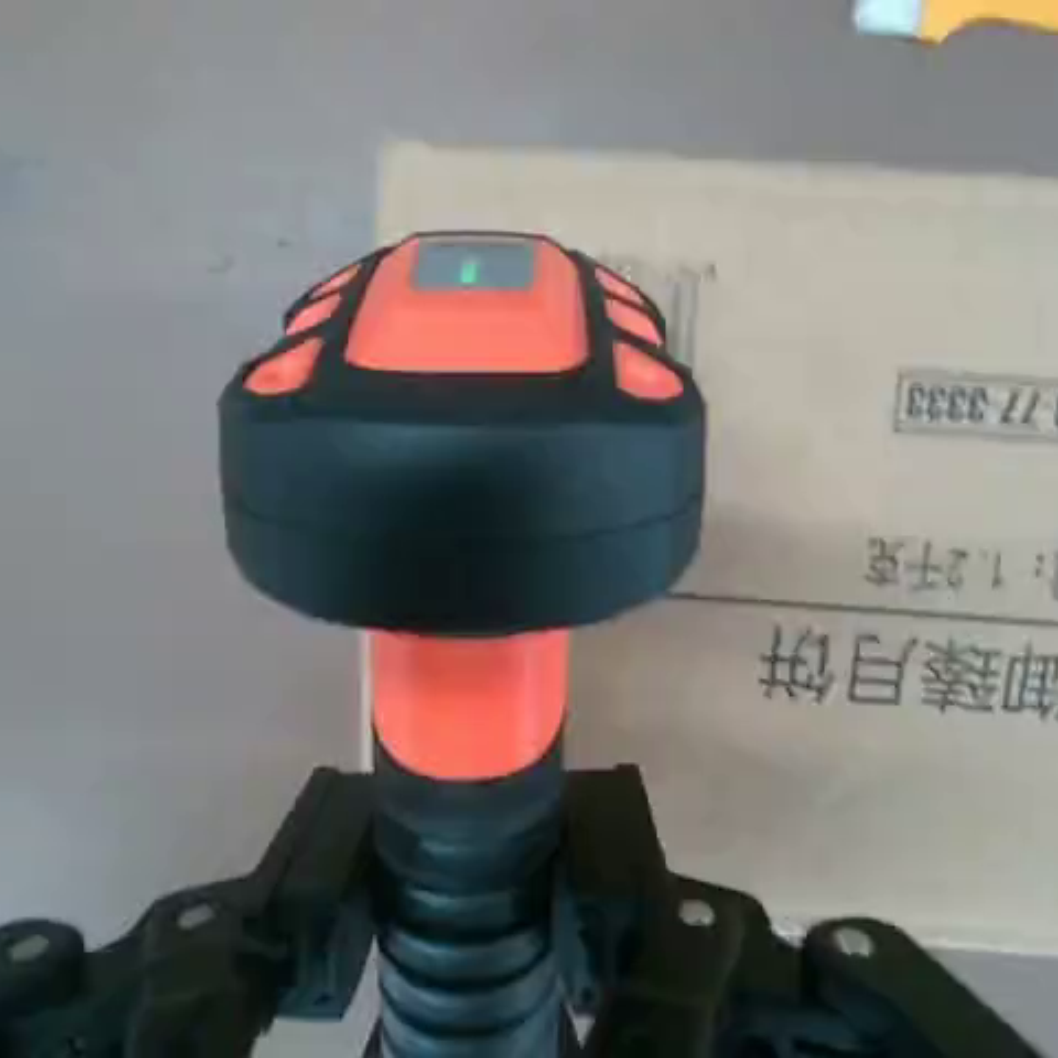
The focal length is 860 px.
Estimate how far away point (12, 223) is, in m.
0.442
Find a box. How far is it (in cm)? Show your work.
Position in the image: (834, 554)
Edge pixels: (787, 910), (824, 170)
Span in pixels = √((824 − 787)² + (910 − 170)²) = 741 px
Real span ≈ 18.7 cm
Distance = focal length × real span ÷ span in pixels = 860 × 18.7 ÷ 741 = 21.7 cm
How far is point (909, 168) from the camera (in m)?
0.415
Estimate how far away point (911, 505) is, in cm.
20.6
